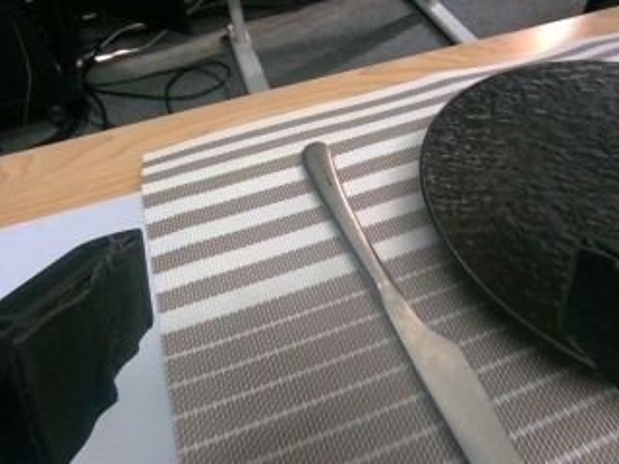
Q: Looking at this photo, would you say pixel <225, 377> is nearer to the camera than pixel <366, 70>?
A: Yes
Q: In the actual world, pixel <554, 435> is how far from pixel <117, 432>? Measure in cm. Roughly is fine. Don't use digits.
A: Seventeen centimetres
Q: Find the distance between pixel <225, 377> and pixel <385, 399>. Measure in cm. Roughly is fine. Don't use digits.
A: Seven centimetres
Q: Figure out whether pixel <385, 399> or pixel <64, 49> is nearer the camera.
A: Pixel <385, 399>
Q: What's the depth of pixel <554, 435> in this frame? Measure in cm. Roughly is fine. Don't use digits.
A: Fifteen centimetres
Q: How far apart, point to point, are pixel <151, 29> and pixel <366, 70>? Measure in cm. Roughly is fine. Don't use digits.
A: One hundred sixty-four centimetres
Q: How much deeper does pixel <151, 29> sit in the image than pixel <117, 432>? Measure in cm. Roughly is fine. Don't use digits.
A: One hundred fifty-one centimetres
